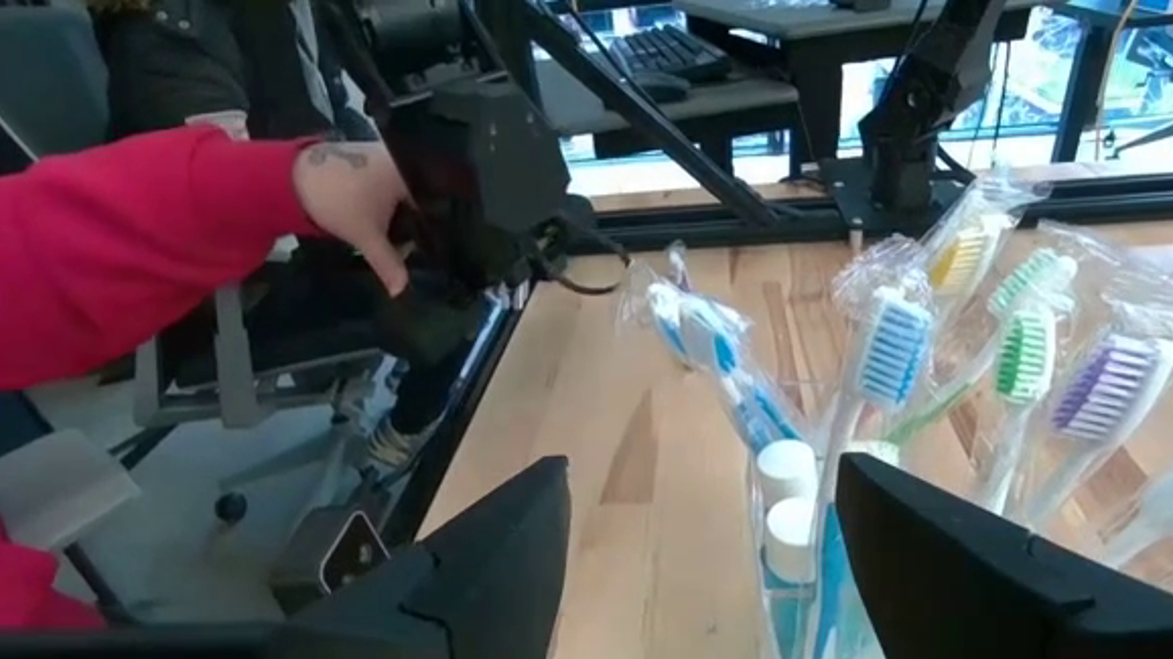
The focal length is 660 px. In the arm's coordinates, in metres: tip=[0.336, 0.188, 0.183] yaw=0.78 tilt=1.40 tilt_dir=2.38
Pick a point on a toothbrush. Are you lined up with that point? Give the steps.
Toothbrush: pixel (1123, 374)
Spot straight below the gripper: below the picture
Gap right in the picture ≈ 0.102 m
Gap up in the picture ≈ 0.050 m
Picture right, in the arm's axes = (cos(yaw), sin(yaw)) = (cos(0.78), sin(0.78)) = (0.711, 0.703)
Picture up, in the arm's axes = (-sin(yaw), cos(yaw)) = (-0.703, 0.711)
Move = gap right × picture right + gap up × picture up = 0.102 × (0.711, 0.703) + 0.050 × (-0.703, 0.711) = (0.037, 0.107) m
New position = tip + move = (0.336, 0.188) + (0.037, 0.107) = (0.373, 0.295) m
Length of the move = √(0.037² + 0.107²) = 0.113 m
Lined up (within 0.02 m)? 0.113 ≥ 0.02, so no
